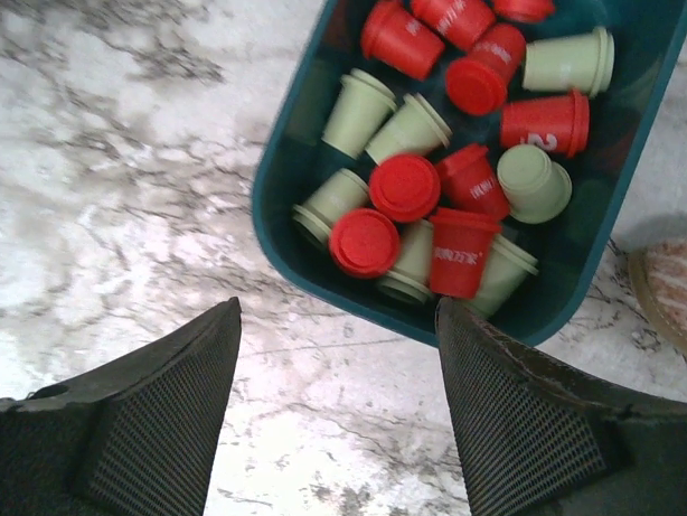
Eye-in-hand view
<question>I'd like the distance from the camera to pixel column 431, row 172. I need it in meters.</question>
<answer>0.226 meters</answer>
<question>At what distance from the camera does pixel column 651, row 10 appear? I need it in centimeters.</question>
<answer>22.4 centimeters</answer>
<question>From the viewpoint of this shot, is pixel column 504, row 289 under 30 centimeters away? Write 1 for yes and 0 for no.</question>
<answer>1</answer>
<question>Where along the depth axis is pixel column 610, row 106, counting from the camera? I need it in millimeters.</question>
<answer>236 millimeters</answer>
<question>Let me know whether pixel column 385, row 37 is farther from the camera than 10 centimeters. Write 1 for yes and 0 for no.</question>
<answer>1</answer>
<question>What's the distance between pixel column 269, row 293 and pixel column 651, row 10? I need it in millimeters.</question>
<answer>261 millimeters</answer>
